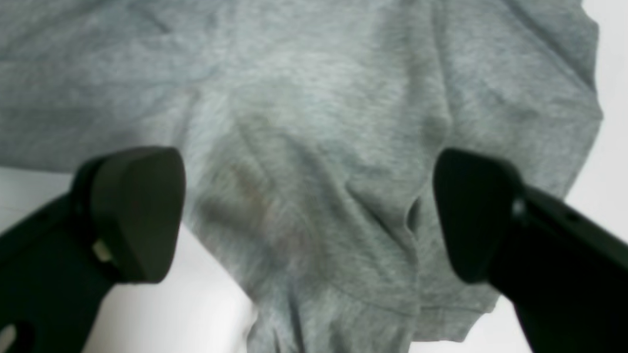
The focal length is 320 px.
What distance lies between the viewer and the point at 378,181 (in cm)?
22.4

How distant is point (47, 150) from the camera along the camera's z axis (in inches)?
8.87

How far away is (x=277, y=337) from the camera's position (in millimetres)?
204

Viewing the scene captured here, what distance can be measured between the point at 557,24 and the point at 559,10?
0.01m

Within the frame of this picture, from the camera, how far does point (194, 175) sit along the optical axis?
223 mm

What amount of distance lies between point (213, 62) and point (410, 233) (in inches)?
7.39

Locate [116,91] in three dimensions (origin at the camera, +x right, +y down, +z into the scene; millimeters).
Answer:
(-145, -63, 234)

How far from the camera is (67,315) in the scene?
0.06 m

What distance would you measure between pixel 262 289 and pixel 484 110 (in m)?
0.20

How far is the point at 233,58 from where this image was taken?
243mm

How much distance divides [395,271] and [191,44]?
0.22m

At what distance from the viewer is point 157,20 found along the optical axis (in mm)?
244

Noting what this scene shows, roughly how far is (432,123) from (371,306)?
134 mm

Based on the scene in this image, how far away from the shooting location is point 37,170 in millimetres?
222

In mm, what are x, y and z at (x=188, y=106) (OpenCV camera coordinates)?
(-91, -51, 233)

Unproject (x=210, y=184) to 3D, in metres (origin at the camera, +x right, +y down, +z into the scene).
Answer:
(-0.072, 0.005, 0.222)

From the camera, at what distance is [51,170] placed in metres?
0.22

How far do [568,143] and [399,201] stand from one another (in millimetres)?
133
